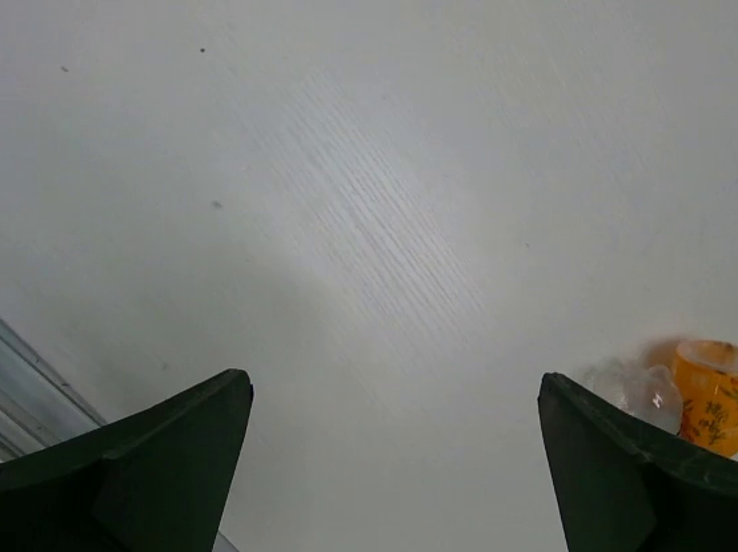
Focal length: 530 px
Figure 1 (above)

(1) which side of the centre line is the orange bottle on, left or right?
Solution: Right.
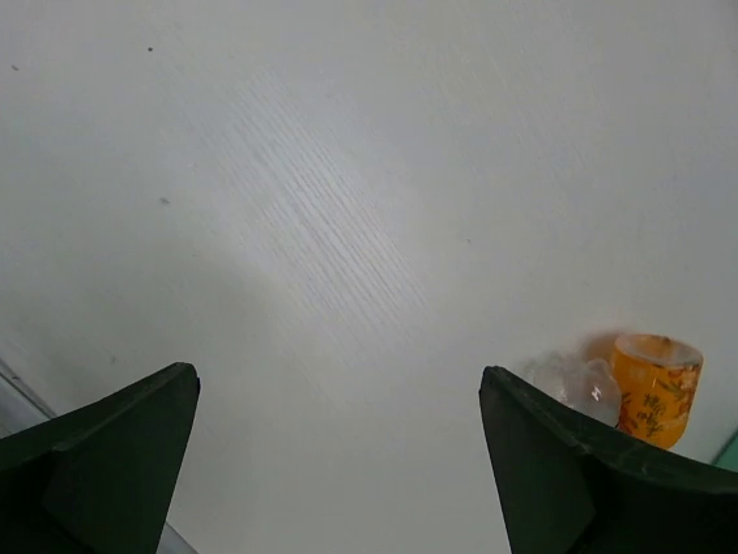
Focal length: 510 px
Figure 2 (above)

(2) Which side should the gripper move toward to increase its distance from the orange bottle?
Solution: Left.
